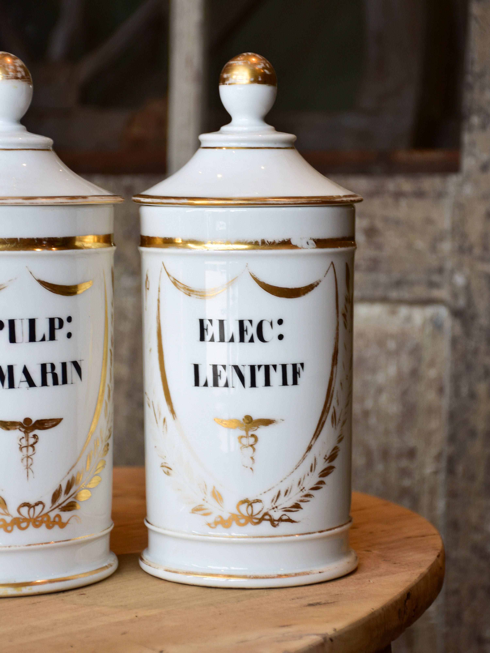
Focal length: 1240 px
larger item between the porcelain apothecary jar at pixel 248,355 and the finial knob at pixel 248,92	porcelain apothecary jar
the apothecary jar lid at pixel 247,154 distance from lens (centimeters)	60.1
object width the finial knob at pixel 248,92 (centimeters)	2.8
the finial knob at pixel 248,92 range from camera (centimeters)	60.8
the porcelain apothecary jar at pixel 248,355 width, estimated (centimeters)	9.8
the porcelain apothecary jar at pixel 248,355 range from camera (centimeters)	59.1
